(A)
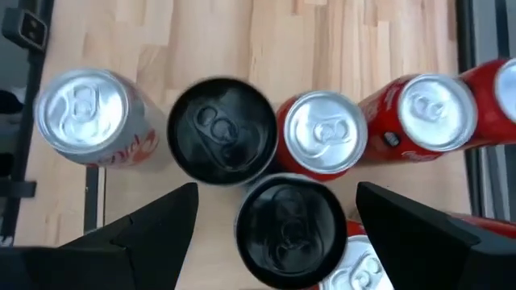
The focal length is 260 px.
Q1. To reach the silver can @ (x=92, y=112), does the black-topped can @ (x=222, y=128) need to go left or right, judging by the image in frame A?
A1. left

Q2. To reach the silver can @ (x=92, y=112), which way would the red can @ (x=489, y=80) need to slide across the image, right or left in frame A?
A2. left

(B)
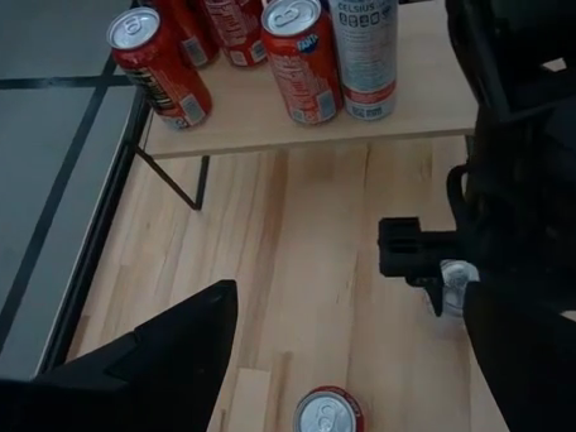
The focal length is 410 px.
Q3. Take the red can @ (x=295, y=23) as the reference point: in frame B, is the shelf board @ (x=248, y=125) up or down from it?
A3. down

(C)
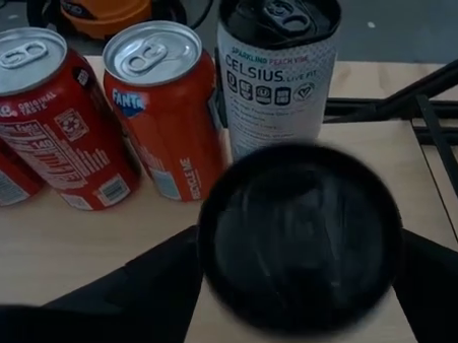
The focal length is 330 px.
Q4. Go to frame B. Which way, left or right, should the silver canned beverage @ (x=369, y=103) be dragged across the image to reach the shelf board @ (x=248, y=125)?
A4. left

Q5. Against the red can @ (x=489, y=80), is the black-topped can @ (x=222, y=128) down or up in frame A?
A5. down

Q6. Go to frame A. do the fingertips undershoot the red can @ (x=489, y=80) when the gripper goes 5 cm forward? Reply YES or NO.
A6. YES

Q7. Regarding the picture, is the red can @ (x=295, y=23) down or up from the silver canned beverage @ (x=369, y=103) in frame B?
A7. up

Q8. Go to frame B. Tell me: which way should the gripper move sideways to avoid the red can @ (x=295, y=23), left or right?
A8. right

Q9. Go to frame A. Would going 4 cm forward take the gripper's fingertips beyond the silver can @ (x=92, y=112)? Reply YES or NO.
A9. NO

